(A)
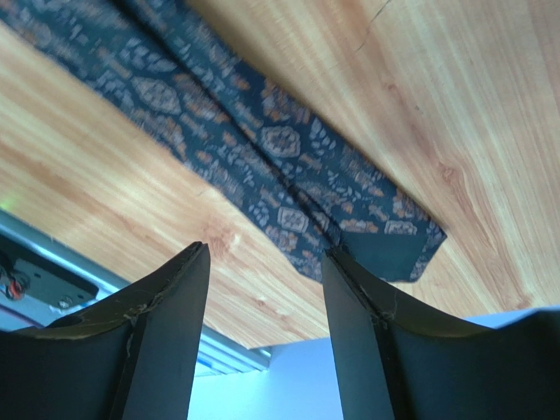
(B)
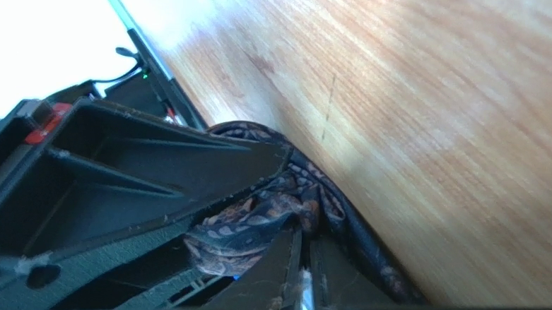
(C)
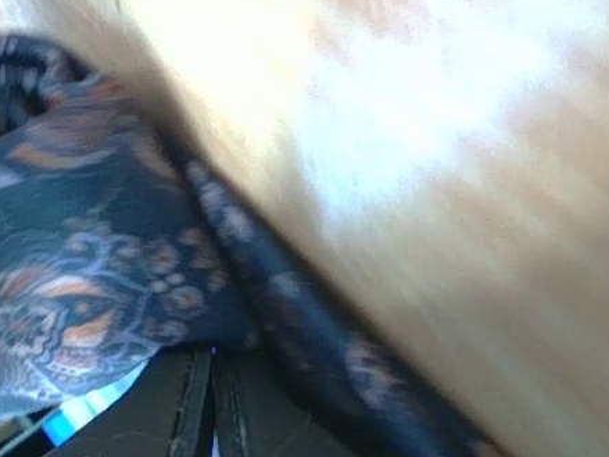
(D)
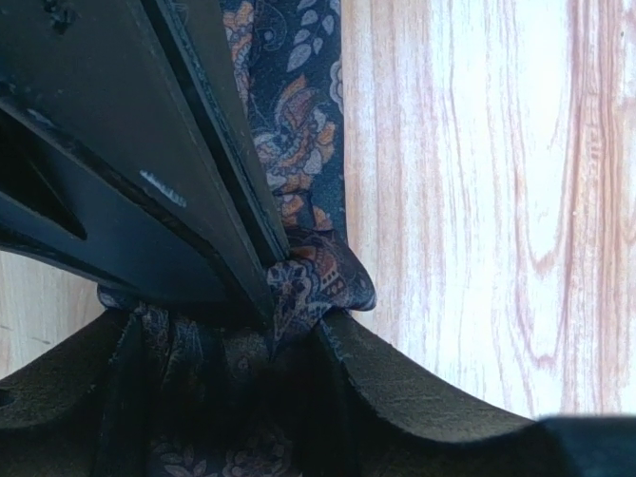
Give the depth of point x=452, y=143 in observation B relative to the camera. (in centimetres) Around 6.5 centimeters.
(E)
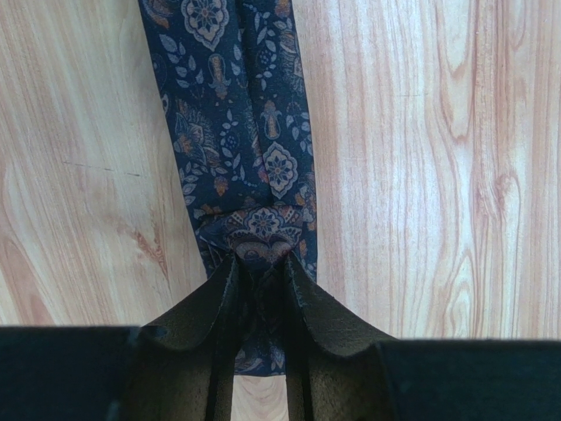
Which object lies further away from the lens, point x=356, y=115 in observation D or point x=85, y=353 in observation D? Point x=356, y=115 in observation D.
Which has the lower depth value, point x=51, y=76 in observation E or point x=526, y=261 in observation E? Point x=51, y=76 in observation E.
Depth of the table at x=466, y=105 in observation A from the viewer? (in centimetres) Around 14.6 centimeters.
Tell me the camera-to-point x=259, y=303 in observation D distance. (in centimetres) Around 11.2 centimeters.
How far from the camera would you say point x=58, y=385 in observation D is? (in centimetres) Around 7.7 centimeters.
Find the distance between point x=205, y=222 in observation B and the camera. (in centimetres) Around 14.7 centimeters.
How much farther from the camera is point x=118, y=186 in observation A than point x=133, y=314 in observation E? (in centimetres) 4.6 centimeters.
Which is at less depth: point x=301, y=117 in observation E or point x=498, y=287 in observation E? Point x=301, y=117 in observation E.
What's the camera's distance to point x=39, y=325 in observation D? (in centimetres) Around 15.5 centimeters.
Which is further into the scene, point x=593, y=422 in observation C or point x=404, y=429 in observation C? Point x=404, y=429 in observation C.
